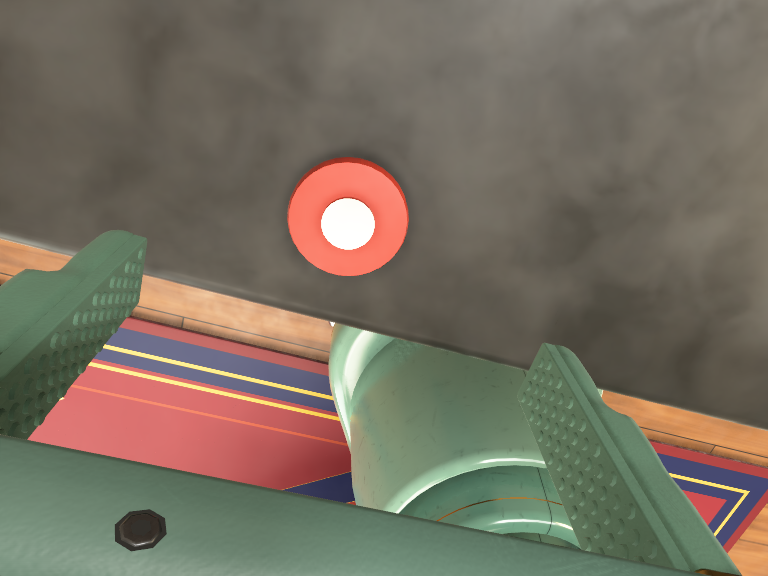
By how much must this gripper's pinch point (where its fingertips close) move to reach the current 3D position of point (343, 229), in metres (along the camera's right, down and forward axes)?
(-0.008, -0.036, 0.093)

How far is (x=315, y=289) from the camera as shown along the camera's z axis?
26.9cm

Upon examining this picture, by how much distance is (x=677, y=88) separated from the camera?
0.236 metres

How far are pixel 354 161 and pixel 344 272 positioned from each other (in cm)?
5.2

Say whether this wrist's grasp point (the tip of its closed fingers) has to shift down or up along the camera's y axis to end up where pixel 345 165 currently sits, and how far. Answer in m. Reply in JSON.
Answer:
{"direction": "up", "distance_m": 0.063}

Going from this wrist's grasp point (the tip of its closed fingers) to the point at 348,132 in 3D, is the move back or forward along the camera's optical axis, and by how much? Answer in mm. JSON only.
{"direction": "forward", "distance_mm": 86}

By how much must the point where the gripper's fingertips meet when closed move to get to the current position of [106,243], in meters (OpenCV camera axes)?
(-0.055, -0.020, -0.024)

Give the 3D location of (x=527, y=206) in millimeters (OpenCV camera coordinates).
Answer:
(68, -38, 256)

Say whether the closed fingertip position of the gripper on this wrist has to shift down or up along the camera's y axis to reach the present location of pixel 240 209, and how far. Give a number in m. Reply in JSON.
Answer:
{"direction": "up", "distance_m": 0.046}

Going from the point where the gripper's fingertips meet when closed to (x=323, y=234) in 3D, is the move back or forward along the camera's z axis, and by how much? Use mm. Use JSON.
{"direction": "forward", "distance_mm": 97}

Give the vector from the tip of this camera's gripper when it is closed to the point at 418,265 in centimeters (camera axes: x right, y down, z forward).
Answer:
(2.7, -2.1, 11.4)

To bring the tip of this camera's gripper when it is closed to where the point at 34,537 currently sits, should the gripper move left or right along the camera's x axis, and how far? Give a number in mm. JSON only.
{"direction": "left", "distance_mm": 22}

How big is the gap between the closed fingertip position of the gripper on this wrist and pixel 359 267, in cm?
10.7

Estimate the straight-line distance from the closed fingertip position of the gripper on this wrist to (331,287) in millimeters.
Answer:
119

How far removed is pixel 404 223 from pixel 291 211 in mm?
52

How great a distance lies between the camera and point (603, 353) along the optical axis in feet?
0.958

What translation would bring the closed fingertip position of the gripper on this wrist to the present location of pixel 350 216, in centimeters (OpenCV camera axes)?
(-0.5, -4.2, 9.1)

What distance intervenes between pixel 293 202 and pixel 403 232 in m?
0.052

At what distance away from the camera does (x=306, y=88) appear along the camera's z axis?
0.230m

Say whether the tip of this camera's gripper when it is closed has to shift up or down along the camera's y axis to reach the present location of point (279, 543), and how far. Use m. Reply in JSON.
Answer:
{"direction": "down", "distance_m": 0.017}
